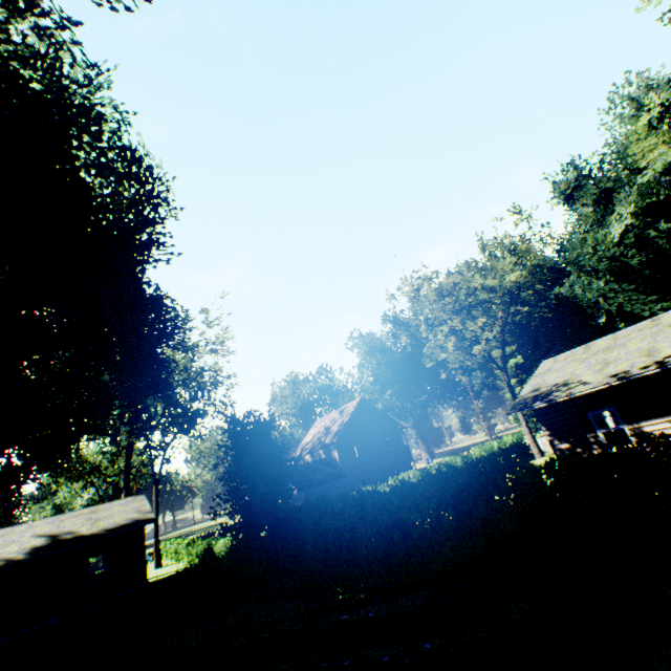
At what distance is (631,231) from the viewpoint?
4319cm

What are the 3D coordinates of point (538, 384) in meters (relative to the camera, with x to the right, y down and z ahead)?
(10.31, 2.48, 17.05)

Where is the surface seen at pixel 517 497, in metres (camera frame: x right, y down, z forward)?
(4.19, 3.73, 7.73)

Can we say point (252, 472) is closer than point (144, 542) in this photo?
Yes

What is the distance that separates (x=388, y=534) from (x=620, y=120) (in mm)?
57602

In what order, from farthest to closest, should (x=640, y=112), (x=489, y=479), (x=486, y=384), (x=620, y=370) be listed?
1. (x=486, y=384)
2. (x=640, y=112)
3. (x=620, y=370)
4. (x=489, y=479)

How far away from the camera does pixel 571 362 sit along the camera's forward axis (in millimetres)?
17203

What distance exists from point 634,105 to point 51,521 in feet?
235

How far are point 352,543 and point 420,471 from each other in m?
16.2

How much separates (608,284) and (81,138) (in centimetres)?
6204

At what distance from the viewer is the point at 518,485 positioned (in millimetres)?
7359

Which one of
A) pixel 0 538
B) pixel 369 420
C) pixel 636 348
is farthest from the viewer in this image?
pixel 369 420

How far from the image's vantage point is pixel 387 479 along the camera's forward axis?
127 ft

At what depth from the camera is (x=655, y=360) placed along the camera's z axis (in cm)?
1212

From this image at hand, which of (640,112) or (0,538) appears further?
(640,112)

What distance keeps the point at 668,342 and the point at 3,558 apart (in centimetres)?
3407

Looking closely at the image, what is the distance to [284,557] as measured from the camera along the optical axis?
654 inches

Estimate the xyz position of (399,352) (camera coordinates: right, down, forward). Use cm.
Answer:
(1518, 407, 7900)

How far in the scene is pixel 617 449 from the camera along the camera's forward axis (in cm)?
713

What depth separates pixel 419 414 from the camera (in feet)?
256

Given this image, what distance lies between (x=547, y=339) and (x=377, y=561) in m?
72.8

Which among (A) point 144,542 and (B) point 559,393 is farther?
(A) point 144,542

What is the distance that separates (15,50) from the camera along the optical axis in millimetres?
12180
